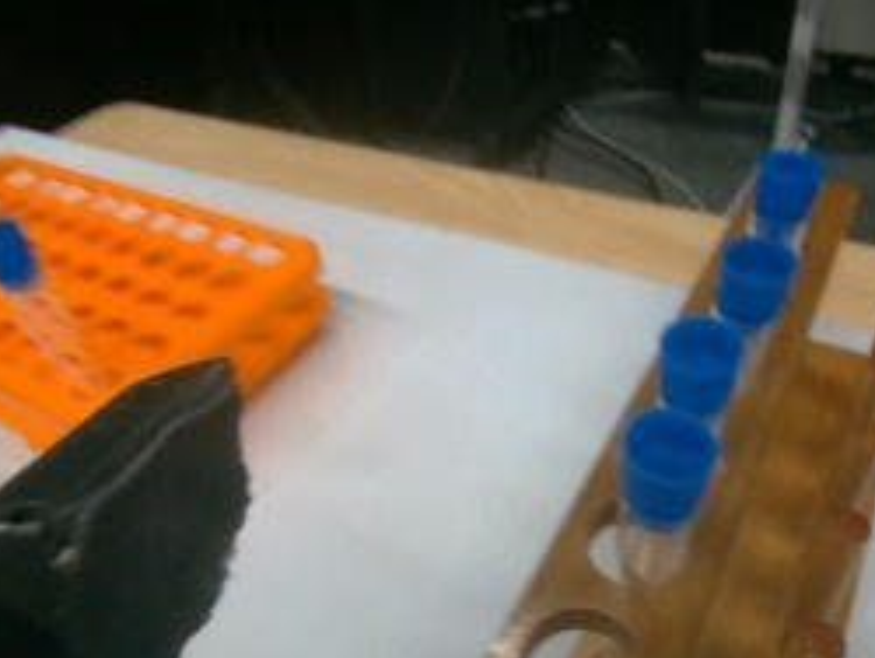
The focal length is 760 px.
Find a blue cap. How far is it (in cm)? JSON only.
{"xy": [666, 435], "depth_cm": 13.4}
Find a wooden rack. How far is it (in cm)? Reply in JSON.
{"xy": [775, 565], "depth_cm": 23.1}
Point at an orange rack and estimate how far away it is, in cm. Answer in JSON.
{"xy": [183, 285], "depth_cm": 31.5}
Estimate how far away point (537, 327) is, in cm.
35.0
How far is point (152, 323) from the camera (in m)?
0.296
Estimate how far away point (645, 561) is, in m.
0.150
